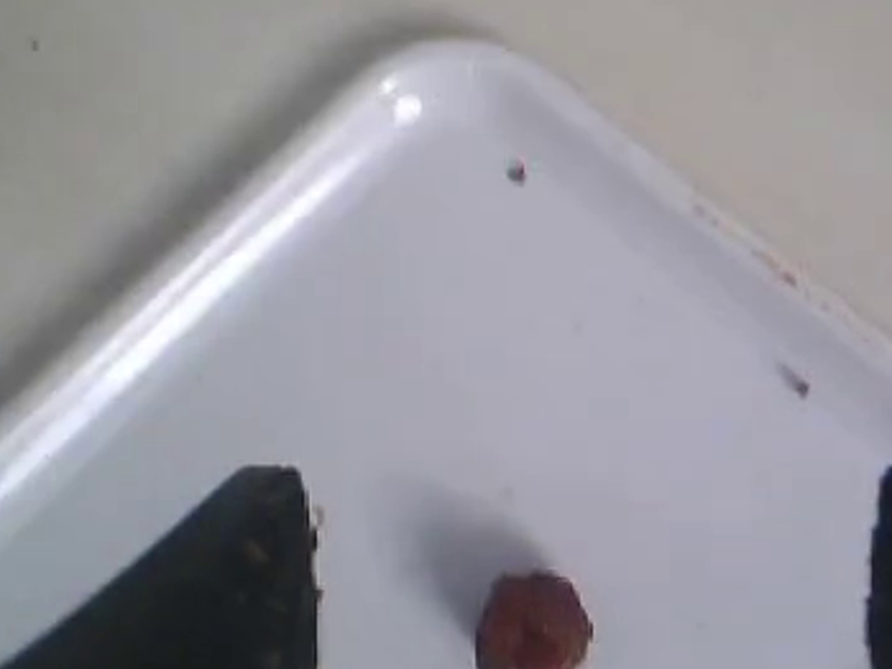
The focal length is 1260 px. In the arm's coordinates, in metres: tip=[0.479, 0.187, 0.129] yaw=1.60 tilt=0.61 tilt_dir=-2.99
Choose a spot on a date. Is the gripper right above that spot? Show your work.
Date: pixel (535, 634)
Going straight down, the gripper lands at: (636, 539)
Offset right in the picture: about -0.019 m
Offset up in the picture: about -0.017 m
Picture right, in the arm's axes = (cos(yaw), sin(yaw)) = (cos(1.60), sin(1.60)) = (-0.029, 1.000)
Picture up, in the arm's axes = (-sin(yaw), cos(yaw)) = (-1.000, -0.029)
Move = offset right * picture right + offset up * picture up = -0.019 * (-0.029, 1.000) + (-0.017) * (-1.000, -0.029) = (0.018, -0.019) m
Target = tip + move = (0.479, 0.187) + (0.018, -0.019) = (0.497, 0.168) m
Length of the move = sqrt(0.018^2 + (-0.019)^2) = 0.026 m
Lined up (within 0.02 m)? 0.026 >= 0.02, so no
